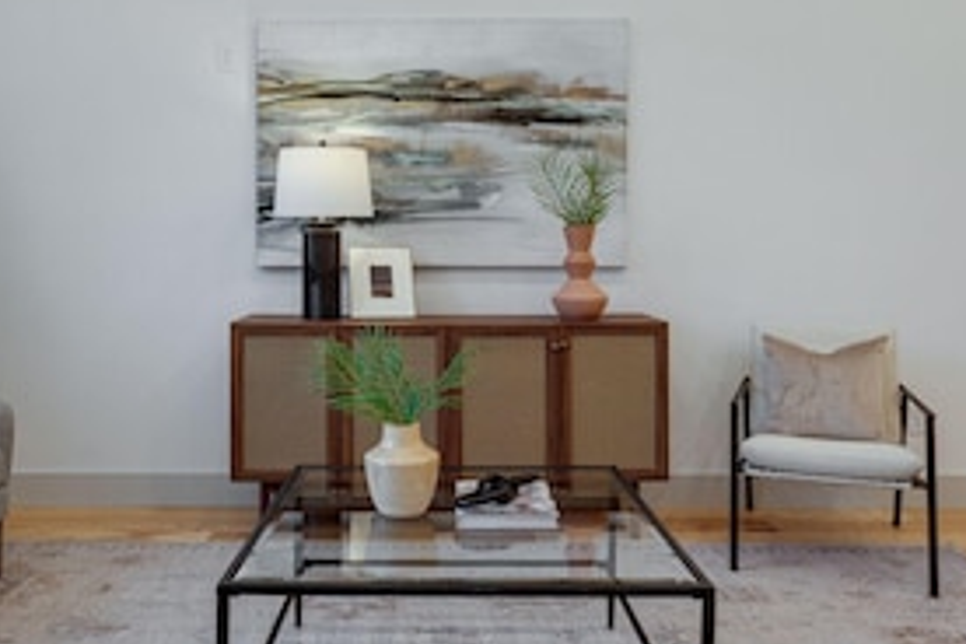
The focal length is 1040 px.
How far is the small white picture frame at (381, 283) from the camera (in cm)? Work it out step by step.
Edge pixels: (380, 246), (380, 319)
Actual size ~ 27.9 cm
Size in the image = 319 - 246 = 73 px
Distance = focal length * actual size / size in the image = 1040 * 27.9 / 73 = 397.5 cm
